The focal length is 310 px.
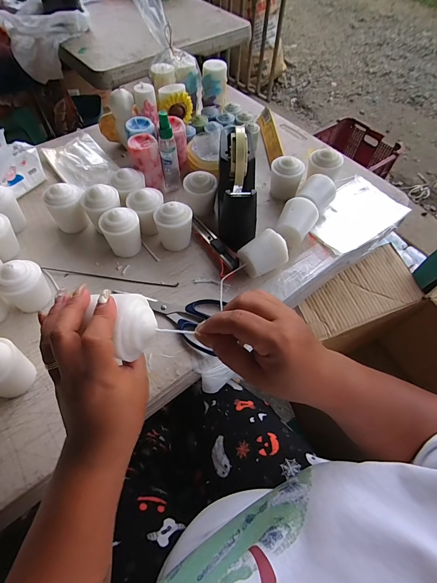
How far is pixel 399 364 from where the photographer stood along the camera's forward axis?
28.65 inches

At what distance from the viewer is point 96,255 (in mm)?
495

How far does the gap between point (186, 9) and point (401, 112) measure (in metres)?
1.86

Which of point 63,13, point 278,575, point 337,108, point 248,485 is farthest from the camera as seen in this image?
point 337,108

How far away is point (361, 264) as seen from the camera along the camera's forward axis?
60.5 centimetres

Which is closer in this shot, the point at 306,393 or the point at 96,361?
the point at 96,361

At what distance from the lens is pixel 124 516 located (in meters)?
0.44

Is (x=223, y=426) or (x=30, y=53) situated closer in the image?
(x=223, y=426)

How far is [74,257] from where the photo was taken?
0.49 meters

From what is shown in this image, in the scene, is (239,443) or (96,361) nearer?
(96,361)

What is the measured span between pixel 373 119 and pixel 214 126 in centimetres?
206.1

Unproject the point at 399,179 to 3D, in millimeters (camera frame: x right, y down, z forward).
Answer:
(1088, -674, 1845)

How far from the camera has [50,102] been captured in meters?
1.22

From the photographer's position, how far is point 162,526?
0.44 metres

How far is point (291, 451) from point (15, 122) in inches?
57.89

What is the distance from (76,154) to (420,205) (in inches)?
71.94

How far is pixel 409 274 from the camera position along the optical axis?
0.60m

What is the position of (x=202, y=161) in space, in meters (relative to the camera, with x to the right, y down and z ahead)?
(-0.030, -0.248, 0.586)

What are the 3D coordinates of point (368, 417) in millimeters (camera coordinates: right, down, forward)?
(138, 116, 282)

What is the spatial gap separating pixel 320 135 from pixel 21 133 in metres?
1.40

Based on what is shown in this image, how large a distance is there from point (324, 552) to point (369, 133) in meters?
1.80

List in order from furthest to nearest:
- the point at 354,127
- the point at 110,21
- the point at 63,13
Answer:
the point at 354,127 → the point at 110,21 → the point at 63,13

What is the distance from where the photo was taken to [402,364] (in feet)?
2.36
